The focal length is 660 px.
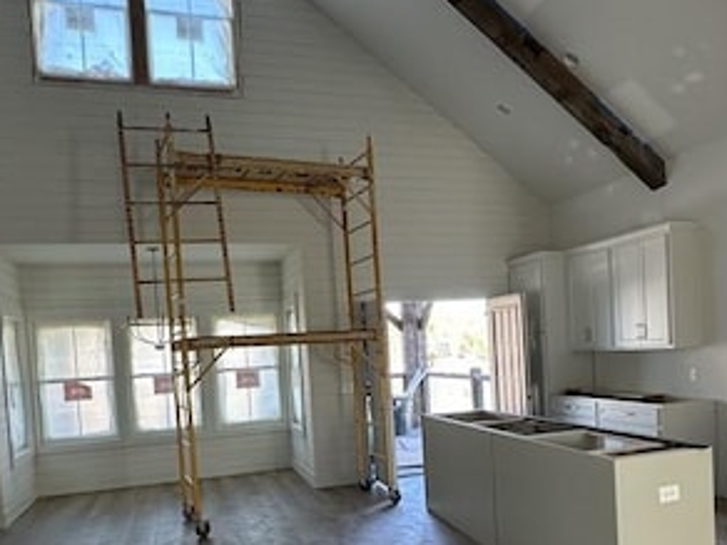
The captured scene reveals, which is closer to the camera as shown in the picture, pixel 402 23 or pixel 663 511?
pixel 663 511

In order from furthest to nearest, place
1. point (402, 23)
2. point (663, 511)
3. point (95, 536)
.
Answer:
1. point (402, 23)
2. point (95, 536)
3. point (663, 511)

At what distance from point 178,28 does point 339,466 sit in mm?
4742

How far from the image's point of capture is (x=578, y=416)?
267 inches

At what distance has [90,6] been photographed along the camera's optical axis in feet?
22.8

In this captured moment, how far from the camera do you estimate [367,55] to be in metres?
7.61

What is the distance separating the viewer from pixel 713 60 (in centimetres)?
508

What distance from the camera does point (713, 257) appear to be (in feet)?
18.8

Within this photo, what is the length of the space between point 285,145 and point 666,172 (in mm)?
3765

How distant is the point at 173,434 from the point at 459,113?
4.88 metres

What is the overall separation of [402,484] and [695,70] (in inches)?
187

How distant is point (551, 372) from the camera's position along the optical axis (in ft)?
24.0

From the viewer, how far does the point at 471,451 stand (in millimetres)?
4804

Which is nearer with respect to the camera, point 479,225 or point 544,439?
point 544,439

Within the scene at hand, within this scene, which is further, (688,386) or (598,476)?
(688,386)

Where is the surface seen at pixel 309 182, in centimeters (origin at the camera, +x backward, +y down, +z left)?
(-696, -83, 52)

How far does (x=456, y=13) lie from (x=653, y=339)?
3.39 meters

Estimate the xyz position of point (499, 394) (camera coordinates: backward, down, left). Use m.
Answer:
(-7.67, 1.49, -1.62)

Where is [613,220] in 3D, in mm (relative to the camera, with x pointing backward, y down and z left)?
(-7009, -490, -2639)

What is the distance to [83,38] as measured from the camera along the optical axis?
6889 millimetres

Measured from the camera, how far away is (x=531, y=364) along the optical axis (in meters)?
7.40

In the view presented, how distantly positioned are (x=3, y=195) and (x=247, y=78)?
2.59m

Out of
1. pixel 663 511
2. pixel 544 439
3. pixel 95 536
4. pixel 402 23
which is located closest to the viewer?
pixel 663 511
